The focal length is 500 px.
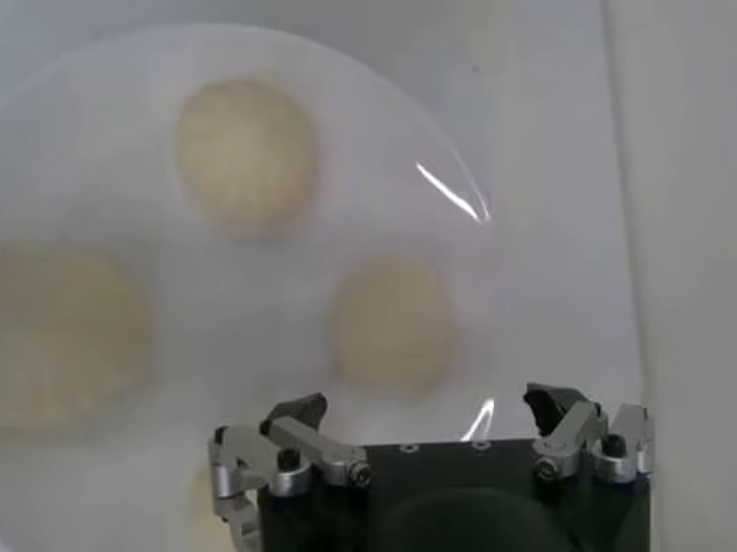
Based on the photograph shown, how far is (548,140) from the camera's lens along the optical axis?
16.13 inches

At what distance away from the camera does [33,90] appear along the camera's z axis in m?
0.252

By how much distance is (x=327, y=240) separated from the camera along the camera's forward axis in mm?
312

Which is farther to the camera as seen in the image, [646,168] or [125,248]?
[646,168]

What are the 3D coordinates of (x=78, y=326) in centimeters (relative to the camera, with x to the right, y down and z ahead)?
(-14.1, 2.5, 25.0)

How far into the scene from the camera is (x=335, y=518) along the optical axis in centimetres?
13.3

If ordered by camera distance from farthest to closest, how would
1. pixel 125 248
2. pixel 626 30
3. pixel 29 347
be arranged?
pixel 626 30 → pixel 125 248 → pixel 29 347

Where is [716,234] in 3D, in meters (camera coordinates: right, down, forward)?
(0.265, -0.031, 0.357)

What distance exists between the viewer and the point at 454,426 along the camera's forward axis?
0.319 meters

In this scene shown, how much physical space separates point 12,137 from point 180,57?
0.092 m

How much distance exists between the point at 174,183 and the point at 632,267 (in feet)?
1.227

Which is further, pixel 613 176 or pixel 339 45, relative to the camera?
pixel 613 176

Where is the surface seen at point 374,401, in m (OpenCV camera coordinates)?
(0.004, 0.078, 0.306)

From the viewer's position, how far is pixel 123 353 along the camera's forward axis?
0.257 meters

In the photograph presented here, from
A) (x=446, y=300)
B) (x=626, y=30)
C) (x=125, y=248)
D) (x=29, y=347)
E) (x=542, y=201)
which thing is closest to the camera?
(x=29, y=347)

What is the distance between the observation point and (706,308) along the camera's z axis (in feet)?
1.190

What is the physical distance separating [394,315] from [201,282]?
0.117 meters

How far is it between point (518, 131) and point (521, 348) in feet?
0.579

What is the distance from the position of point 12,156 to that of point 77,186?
0.092ft

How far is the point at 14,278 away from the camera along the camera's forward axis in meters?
0.241

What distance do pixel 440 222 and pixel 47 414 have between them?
24.6 centimetres

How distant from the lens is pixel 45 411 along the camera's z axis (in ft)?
0.791
